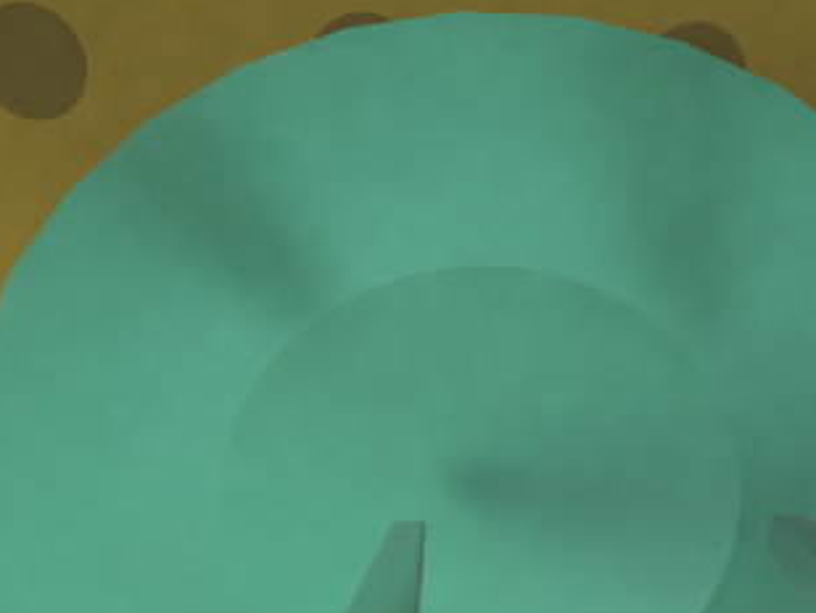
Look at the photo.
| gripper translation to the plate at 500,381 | left: 1.6 centimetres, up: 2.1 centimetres and forward: 2.1 centimetres |
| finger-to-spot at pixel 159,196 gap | 9.4 centimetres |
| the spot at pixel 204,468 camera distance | 13.4 centimetres |
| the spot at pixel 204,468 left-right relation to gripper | left |
